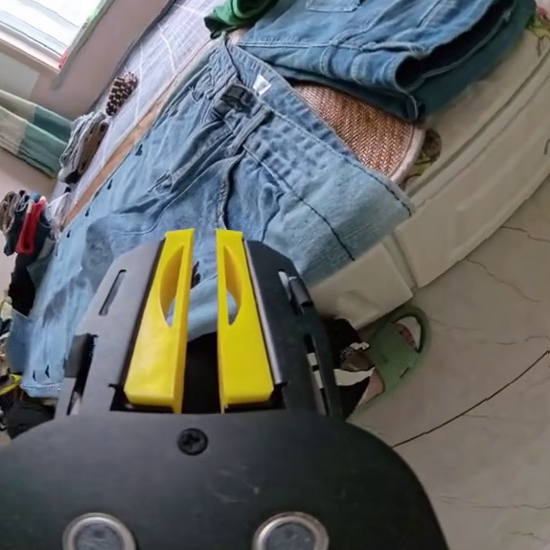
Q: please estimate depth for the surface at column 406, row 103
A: About 21.7 centimetres.
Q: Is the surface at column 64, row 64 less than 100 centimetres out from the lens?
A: No.
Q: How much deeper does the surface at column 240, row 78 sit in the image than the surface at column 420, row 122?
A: About 18.1 centimetres.
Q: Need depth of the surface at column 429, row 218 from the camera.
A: About 40.4 centimetres.
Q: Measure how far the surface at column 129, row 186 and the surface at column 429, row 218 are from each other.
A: About 67.3 centimetres.
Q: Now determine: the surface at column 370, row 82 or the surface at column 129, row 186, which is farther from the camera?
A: The surface at column 129, row 186.
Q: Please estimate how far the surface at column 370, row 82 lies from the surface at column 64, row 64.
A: About 291.5 centimetres.
